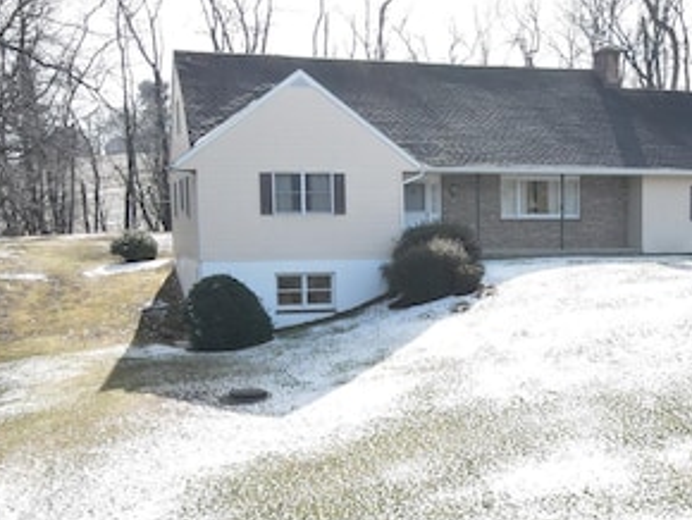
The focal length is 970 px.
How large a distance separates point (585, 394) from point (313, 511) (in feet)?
19.2

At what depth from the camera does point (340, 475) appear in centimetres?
1378

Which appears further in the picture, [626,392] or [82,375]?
[82,375]

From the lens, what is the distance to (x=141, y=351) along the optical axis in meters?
23.9

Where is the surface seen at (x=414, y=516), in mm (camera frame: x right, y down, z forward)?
(847, 3247, 12013)

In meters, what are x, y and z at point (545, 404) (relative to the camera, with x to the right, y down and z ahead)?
(3.35, 2.42, 15.89)

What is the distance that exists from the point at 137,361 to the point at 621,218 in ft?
55.7

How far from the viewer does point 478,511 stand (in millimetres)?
11911

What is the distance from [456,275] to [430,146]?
6.88 m

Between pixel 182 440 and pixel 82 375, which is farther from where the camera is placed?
pixel 82 375

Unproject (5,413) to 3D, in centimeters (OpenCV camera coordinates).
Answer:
(-633, 297, 1932)

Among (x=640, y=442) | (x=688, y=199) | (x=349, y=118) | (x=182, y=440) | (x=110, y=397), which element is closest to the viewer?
(x=640, y=442)

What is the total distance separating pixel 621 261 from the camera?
94.4 feet

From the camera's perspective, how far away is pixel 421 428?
15.5 m

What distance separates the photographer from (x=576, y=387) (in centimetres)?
1656

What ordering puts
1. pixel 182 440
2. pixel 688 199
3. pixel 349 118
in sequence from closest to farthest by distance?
pixel 182 440 → pixel 349 118 → pixel 688 199

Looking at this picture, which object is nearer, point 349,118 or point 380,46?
point 349,118

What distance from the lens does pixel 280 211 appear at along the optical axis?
1026 inches

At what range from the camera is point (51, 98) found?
93.4 ft

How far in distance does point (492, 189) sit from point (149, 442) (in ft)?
56.2

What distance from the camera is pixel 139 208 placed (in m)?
63.4

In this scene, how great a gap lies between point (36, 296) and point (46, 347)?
22.0ft

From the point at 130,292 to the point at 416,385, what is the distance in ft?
52.9
